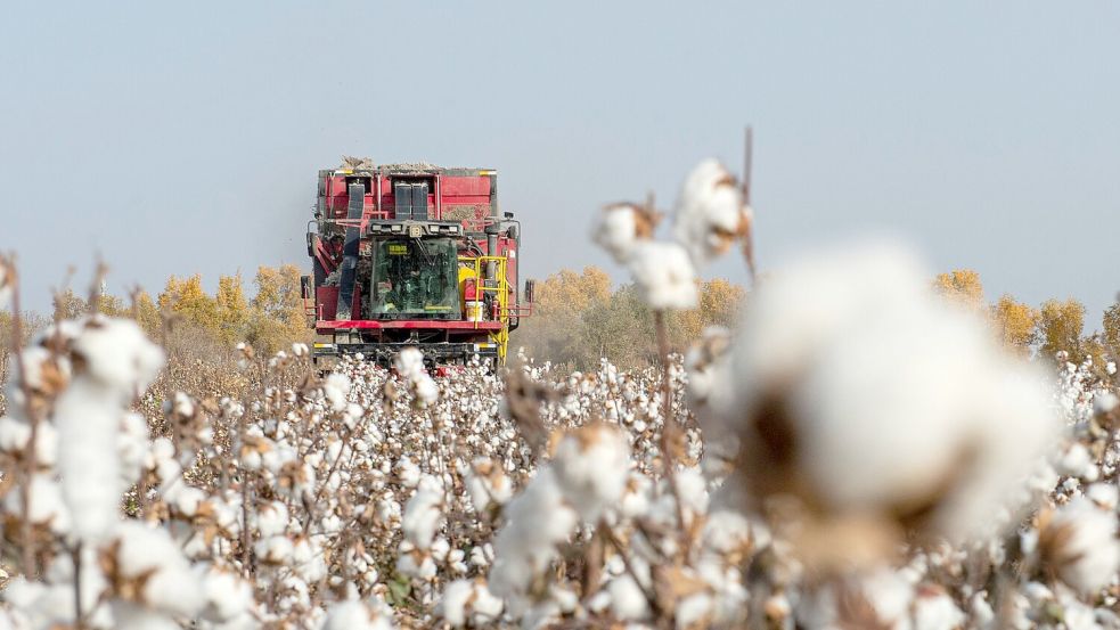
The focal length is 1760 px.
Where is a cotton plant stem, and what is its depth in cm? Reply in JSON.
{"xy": [33, 432], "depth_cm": 140.5}
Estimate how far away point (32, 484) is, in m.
1.416
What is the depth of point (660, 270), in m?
1.422
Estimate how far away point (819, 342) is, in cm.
132.5
